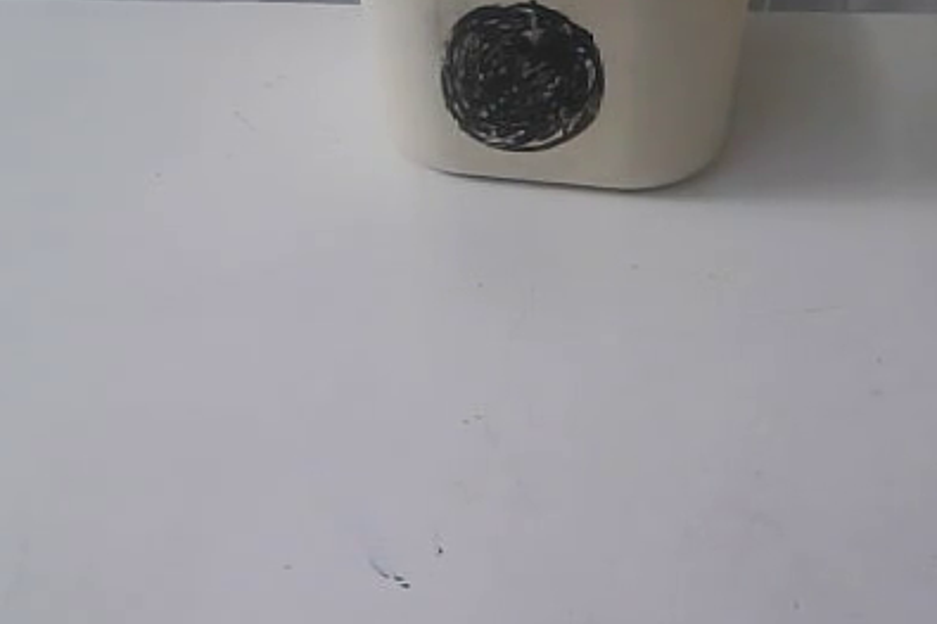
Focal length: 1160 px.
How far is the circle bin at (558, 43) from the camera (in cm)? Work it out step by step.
Real span: about 14.7 cm
Opposite edges: (378, 47), (738, 47)
Span in the image = 738 - 378 = 360 px
Distance from the camera = focal length * real span / span in the image = 1160 * 14.7 / 360 = 47.4 cm
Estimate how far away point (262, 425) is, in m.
0.38
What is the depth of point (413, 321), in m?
0.43
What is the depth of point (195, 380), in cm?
39.9
